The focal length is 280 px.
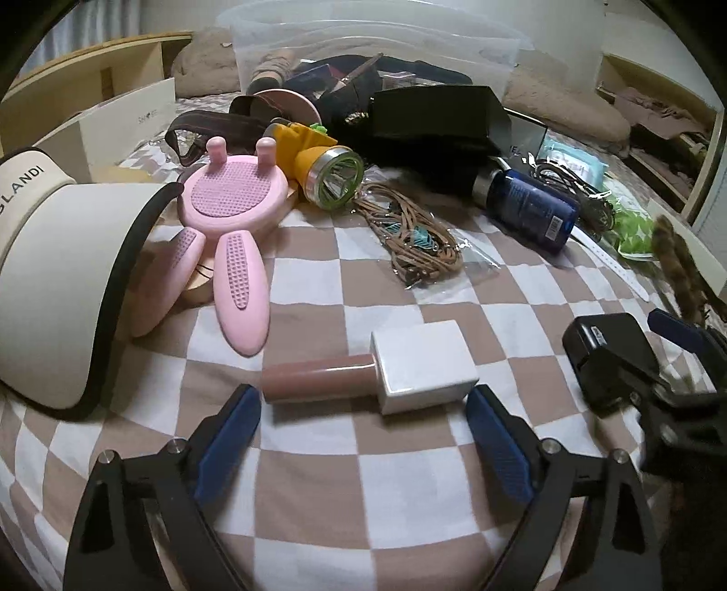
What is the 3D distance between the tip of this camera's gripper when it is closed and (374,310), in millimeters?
37

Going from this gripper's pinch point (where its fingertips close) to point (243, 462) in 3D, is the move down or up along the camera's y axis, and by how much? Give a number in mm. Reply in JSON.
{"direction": "down", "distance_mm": 22}

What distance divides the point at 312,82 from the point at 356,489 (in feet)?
1.258

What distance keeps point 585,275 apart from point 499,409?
0.177 meters

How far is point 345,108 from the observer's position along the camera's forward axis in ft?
0.878

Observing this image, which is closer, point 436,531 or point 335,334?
point 436,531

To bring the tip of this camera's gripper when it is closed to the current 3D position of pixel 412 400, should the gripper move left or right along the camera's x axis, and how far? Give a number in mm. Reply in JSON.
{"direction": "right", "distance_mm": 19}

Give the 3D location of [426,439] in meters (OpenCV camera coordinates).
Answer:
(0.026, 0.050, 0.099)

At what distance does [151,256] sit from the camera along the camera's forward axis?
0.407ft

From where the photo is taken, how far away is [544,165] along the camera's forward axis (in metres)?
0.232

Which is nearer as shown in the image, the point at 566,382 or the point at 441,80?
the point at 566,382

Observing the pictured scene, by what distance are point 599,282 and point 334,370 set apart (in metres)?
0.232

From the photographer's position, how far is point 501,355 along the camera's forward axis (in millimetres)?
126

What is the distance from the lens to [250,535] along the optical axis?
0.070 metres

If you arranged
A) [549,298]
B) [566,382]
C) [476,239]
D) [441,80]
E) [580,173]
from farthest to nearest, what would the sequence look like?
[441,80] → [580,173] → [476,239] → [549,298] → [566,382]

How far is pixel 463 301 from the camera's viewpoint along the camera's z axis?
0.147m

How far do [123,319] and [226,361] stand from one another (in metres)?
0.066

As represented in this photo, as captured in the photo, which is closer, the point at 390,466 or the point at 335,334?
the point at 390,466

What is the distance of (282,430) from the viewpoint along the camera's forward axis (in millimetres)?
99

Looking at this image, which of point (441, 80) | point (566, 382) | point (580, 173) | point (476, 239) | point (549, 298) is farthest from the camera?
point (441, 80)

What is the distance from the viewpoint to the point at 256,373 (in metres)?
0.113

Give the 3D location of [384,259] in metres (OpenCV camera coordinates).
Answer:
(0.014, -0.031, 0.164)

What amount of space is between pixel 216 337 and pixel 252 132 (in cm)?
16.8

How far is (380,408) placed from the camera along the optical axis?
0.351ft

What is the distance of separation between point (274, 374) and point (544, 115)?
1.178 metres

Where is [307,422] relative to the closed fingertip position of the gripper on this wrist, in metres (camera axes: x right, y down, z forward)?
(-0.020, 0.008, -0.029)

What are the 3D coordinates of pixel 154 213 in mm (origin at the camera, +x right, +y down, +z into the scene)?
(-90, -43, 92)
